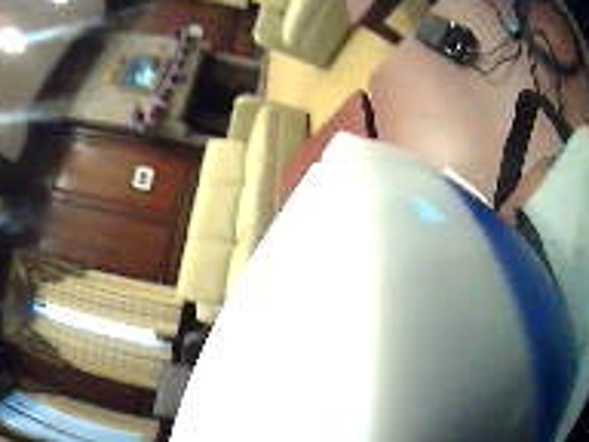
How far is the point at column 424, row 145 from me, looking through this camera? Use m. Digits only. 0.45
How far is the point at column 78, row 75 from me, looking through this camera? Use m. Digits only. 2.56
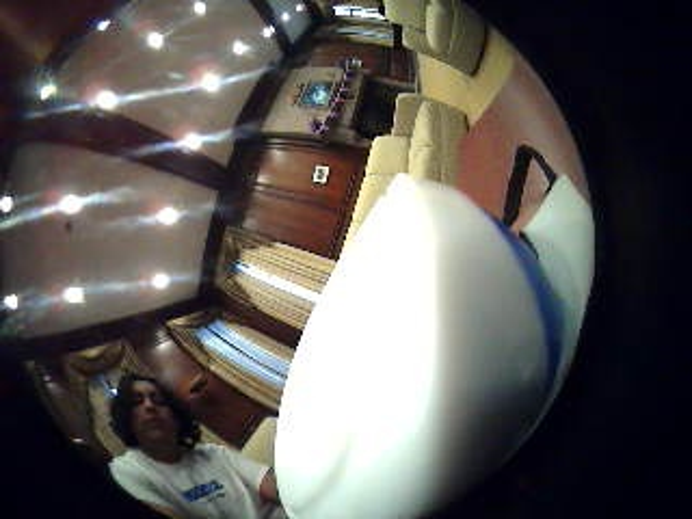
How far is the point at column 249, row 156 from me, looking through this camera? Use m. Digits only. 3.66
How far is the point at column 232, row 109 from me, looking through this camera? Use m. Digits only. 3.00
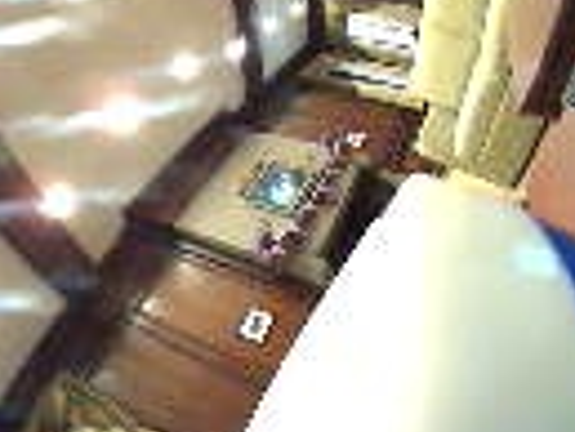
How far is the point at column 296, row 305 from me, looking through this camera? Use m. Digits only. 3.85
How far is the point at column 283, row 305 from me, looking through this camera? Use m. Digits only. 3.87
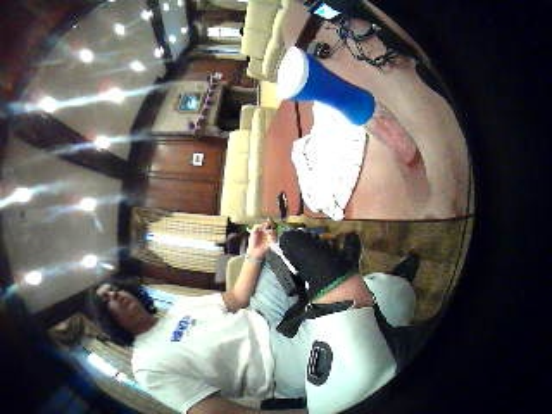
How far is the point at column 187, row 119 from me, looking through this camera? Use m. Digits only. 3.44
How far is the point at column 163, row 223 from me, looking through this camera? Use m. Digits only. 3.51
